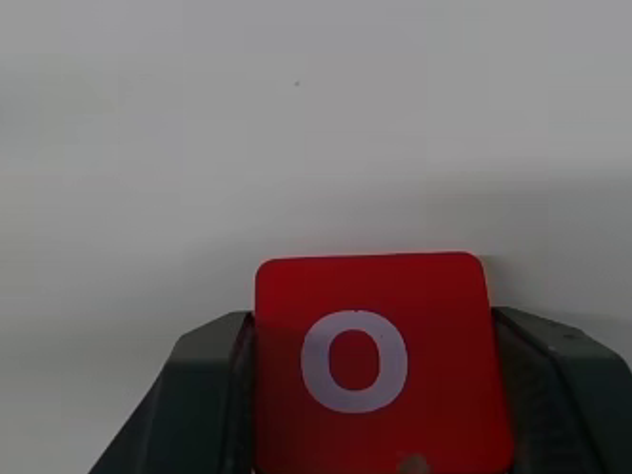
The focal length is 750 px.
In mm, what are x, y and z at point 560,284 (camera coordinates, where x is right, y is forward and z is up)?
(37, 115, -7)

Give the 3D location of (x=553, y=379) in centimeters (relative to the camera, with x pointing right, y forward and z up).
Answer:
(2.4, 7.5, -1.4)

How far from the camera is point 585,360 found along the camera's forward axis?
0.251 ft

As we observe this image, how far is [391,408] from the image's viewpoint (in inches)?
3.57

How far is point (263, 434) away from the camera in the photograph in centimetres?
9.0

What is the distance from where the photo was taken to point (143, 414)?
72 mm

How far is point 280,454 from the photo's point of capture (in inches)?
3.50

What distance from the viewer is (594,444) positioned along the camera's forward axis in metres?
0.066

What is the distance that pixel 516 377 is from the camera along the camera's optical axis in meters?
0.086

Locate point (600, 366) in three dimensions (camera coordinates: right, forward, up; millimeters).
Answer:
(29, 76, -13)

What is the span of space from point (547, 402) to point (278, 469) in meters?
0.032

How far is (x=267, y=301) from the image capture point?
0.320 ft

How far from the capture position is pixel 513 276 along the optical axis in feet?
0.380
